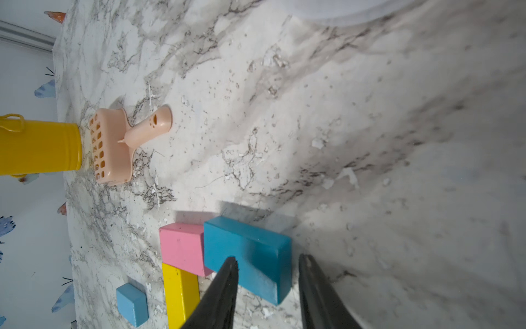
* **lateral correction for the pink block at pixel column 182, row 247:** left
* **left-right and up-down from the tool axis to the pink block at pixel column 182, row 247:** left by 2.5 inches; down by 1.2 inches
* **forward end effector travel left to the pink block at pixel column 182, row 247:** 1.5 inches
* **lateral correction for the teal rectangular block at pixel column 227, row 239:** left by 0.9 inches
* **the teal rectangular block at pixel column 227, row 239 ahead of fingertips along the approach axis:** 0.7 inches
